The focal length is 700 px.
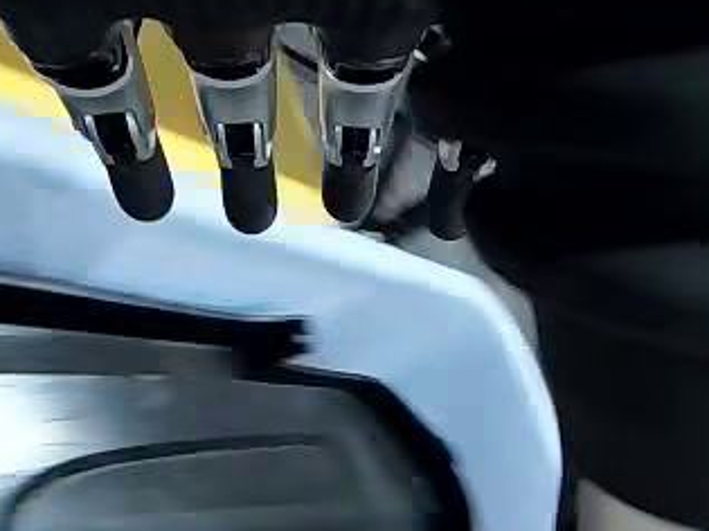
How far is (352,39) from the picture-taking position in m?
0.117

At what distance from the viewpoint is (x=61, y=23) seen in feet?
0.299

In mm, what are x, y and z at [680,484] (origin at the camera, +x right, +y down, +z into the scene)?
(29, 20, 65)

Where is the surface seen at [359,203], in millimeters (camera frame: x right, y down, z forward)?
(1, -15, 183)

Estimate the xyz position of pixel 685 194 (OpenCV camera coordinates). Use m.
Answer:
(0.024, -0.005, 0.056)

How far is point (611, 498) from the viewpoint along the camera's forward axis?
0.232ft

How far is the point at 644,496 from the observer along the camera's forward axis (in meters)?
0.067

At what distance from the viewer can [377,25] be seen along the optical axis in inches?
3.81

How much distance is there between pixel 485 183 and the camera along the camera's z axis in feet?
0.237

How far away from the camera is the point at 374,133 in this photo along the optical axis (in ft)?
0.540

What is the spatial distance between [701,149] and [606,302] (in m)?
0.014

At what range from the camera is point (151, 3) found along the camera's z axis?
0.275 ft

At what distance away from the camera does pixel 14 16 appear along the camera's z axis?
9.1 cm
